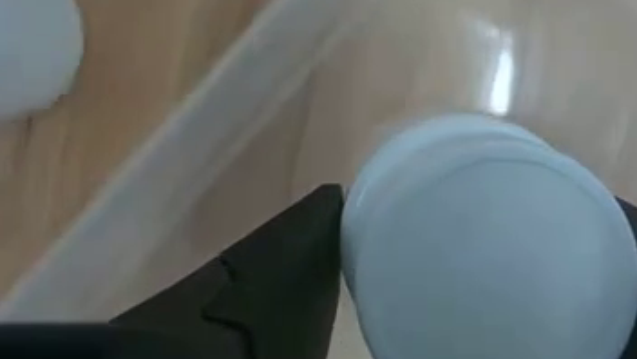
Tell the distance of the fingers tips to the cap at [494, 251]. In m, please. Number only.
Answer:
0.038
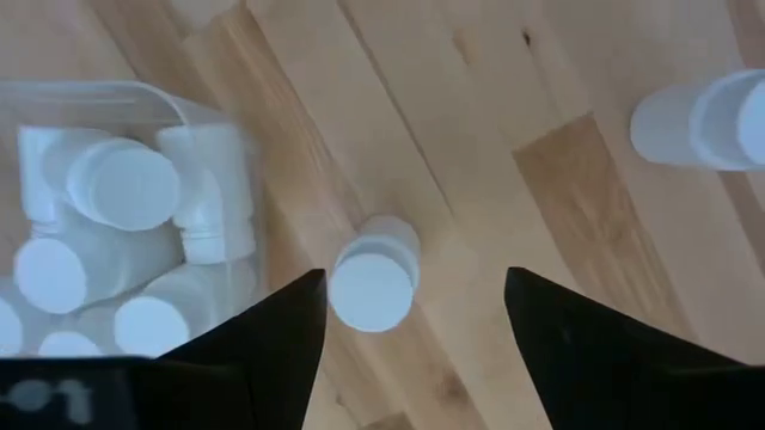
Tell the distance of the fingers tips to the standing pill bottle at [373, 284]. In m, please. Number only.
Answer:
0.055
